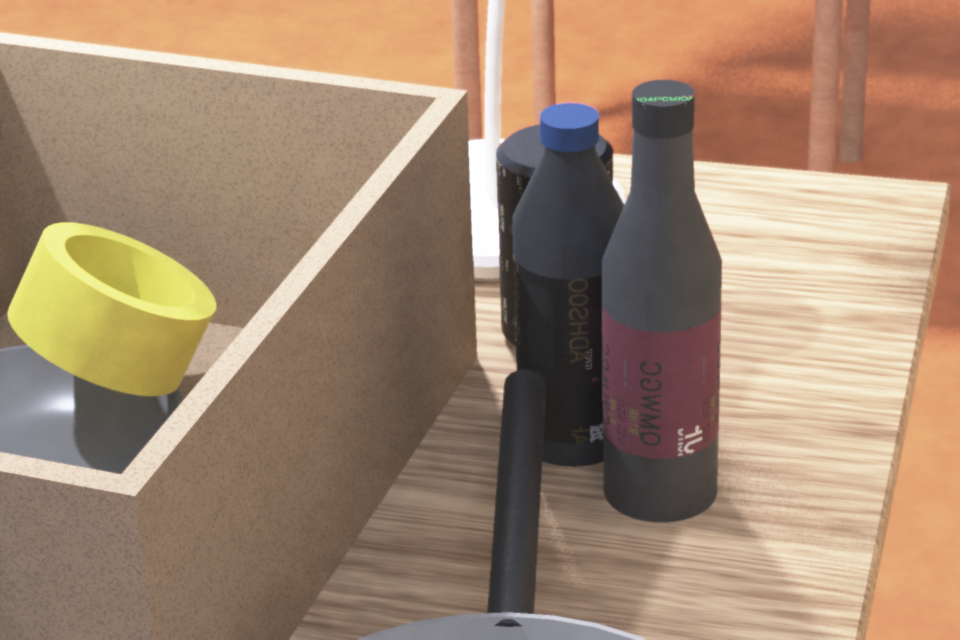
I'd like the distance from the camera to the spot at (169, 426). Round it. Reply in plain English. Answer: Along the camera's viewing axis, the spot at (169, 426) is 104 centimeters out.
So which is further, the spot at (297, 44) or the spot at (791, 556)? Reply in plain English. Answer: Of the spot at (297, 44) and the spot at (791, 556), the one with the larger depth is the spot at (297, 44).
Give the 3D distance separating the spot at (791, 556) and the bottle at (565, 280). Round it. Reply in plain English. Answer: The spot at (791, 556) and the bottle at (565, 280) sit about 18 centimeters from each other.
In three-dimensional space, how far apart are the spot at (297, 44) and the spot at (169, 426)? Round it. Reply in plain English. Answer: From the spot at (297, 44) to the spot at (169, 426) it is 231 centimeters.
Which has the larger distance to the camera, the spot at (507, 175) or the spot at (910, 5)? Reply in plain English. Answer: Measured from the camera, the farther of the spot at (507, 175) and the spot at (910, 5) is the spot at (910, 5).
